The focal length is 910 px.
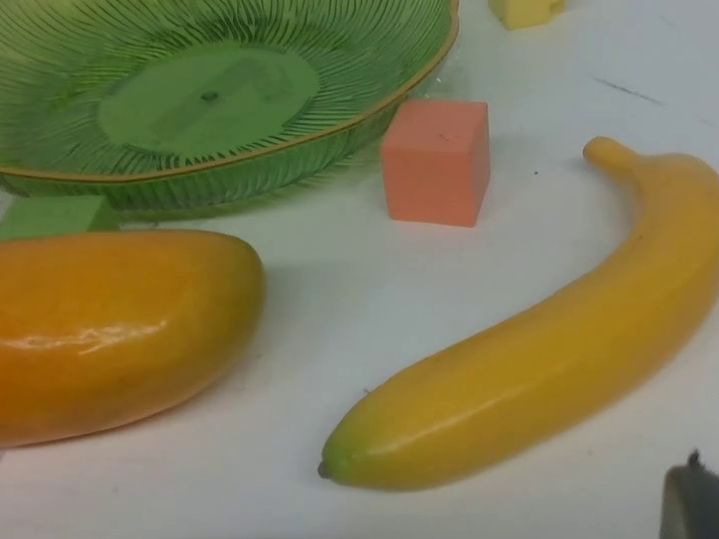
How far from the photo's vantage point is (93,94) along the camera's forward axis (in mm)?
466

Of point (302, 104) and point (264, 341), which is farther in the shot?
point (302, 104)

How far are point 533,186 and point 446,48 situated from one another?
0.222 ft

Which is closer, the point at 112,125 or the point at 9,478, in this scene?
the point at 9,478

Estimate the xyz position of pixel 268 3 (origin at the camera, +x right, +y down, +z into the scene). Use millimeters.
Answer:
(-47, -141, 499)

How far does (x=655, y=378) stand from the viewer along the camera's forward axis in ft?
0.927

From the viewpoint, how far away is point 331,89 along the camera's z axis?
0.448 meters

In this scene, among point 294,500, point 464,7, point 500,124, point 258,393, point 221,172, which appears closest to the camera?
point 294,500

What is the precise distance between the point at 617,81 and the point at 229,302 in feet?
0.769

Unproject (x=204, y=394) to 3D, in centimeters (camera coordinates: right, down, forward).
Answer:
(-5.1, 4.1, 30.5)

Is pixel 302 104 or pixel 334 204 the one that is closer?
pixel 334 204

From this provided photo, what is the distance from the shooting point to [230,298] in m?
0.284

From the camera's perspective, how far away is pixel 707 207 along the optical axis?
298 mm

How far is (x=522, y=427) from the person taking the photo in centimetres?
25.5

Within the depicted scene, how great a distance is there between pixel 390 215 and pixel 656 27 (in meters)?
0.194

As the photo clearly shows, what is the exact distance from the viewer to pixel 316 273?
34.6cm

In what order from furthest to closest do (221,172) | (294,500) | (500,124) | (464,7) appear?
(464,7) > (500,124) > (221,172) > (294,500)

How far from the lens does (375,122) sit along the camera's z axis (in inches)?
14.42

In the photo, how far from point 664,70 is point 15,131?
29.8cm

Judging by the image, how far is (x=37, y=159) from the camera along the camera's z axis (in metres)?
0.417

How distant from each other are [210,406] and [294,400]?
0.090ft

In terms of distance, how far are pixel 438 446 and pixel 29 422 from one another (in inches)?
4.73

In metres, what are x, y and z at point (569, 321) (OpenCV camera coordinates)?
(0.062, 0.015, 0.265)
